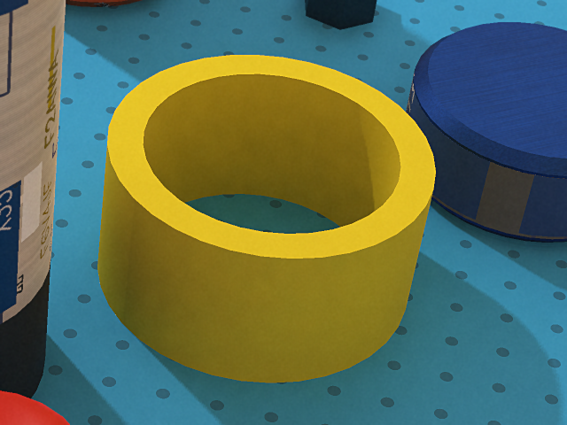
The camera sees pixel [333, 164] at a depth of 55.2 centimetres.
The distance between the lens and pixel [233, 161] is 55.9 centimetres.
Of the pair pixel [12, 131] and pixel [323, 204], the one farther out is pixel [323, 204].
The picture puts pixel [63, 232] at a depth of 54.3 centimetres.
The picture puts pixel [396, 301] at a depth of 51.3 centimetres.
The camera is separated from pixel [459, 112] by 55.9 centimetres.
